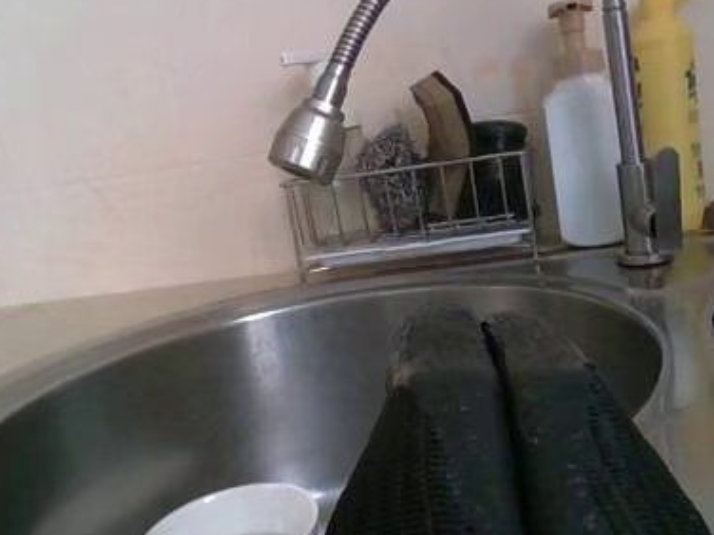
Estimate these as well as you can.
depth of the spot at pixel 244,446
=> Maybe 0.57 m.
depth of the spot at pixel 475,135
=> Maybe 0.60 m.
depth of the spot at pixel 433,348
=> Maybe 0.08 m.
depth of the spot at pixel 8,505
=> Maybe 0.42 m.
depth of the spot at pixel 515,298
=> Maybe 0.54 m.
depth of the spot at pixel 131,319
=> Maybe 0.65 m.
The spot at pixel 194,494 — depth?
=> Its depth is about 0.55 m.
